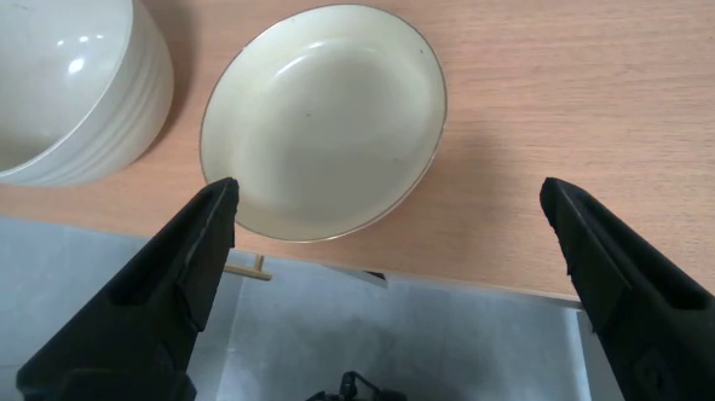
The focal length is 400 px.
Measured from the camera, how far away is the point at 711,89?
20.2cm

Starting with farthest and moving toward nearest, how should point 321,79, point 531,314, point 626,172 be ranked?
point 531,314
point 321,79
point 626,172

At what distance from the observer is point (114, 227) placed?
292mm

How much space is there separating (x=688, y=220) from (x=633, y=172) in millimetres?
33

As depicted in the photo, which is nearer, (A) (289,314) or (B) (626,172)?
(B) (626,172)

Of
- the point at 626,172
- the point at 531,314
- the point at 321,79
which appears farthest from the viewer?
the point at 531,314

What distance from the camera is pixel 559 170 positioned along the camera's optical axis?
0.693 feet

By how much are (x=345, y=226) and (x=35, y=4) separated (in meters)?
0.286

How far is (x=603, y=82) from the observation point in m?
0.222

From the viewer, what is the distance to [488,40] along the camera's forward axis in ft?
0.839

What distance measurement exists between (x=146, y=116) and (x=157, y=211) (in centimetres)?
6.9

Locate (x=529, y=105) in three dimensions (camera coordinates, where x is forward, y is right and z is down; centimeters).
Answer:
(23.0, 10.1, -5.6)

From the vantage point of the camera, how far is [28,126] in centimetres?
29.2

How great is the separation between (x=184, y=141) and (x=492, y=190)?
229 mm

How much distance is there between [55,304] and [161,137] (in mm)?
454

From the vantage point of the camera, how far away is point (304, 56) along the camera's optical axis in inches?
10.93

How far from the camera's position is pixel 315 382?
97.0cm

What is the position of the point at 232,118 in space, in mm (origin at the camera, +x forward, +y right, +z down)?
(266, -83, -55)

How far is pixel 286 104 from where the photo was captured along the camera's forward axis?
0.283 m

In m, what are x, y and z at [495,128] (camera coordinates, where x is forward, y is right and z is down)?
(0.231, 0.082, -0.042)

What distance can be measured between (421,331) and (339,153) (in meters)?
0.754

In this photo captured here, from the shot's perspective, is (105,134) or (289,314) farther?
(289,314)

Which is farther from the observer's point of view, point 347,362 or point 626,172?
point 347,362
